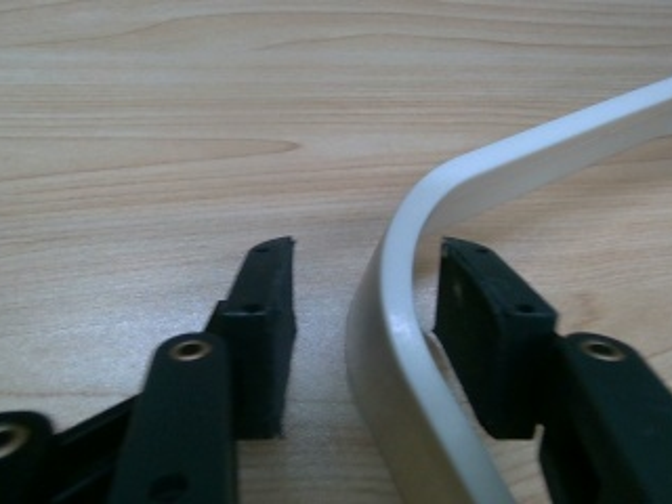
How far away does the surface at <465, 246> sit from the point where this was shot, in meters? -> Roughly 0.093 m.
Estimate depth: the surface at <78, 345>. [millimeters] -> That's 100 mm.
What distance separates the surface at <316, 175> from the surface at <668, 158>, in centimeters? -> Close to 12.3 cm.
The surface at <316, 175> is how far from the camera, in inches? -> Roughly 5.3 in from the viewpoint.
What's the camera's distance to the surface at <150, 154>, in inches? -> Close to 5.1 in.
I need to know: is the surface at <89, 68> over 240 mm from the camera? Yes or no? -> No.
